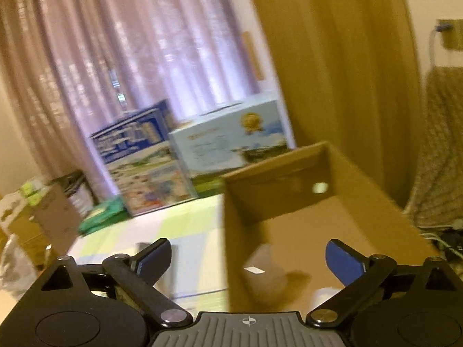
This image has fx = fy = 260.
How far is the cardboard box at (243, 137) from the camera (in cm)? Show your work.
Real size ≈ 26.6 cm
Edges: (186, 166), (280, 119)
Size in pixels = √((280 - 186)² + (166 - 119)²) = 105 px
Depth = focal length × real size / size in pixels = 260 × 26.6 / 105 = 65.9 cm
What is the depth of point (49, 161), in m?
1.624
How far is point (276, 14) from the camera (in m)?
0.601
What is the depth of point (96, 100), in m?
1.422
